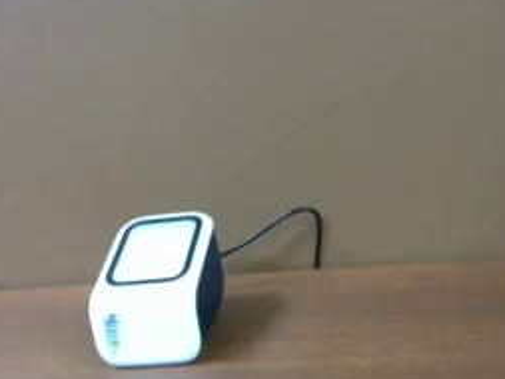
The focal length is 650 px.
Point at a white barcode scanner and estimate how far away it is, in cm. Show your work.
Pixel: (160, 286)
Endpoints: (92, 289), (222, 289)
Apparent span = 222 - 92 = 130 px
Physical span ≈ 10.3 cm
Distance = focal length * physical span / apparent span = 650 * 10.3 / 130 = 51.5 cm
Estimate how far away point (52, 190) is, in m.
0.661
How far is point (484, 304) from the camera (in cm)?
53.5
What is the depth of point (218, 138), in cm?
60.9
